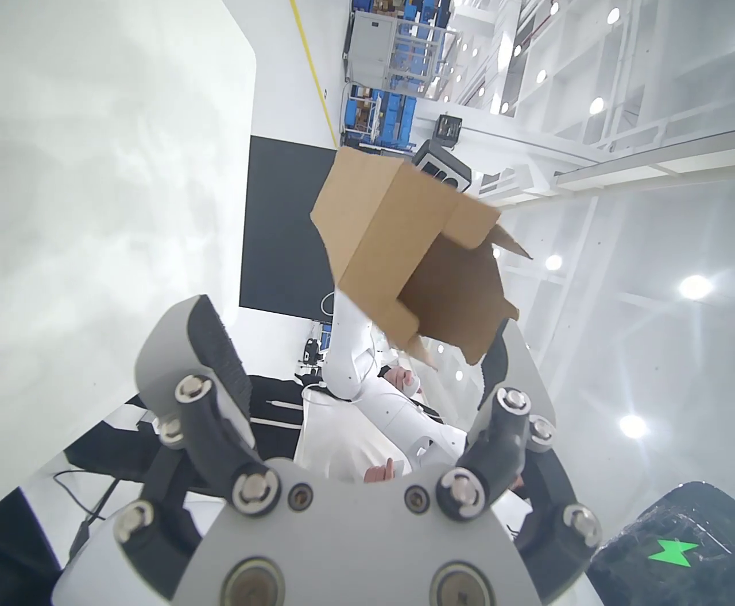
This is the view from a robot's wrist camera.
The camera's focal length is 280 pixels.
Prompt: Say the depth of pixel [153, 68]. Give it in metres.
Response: 0.302 metres.

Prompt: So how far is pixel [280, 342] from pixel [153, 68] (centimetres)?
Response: 405.2 centimetres.

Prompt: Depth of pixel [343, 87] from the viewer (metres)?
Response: 5.536 metres.

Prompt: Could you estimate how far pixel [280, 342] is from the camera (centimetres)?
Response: 415.6 centimetres.

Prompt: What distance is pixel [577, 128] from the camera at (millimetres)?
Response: 5681 millimetres.

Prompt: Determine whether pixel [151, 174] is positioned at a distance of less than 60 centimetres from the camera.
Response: Yes.

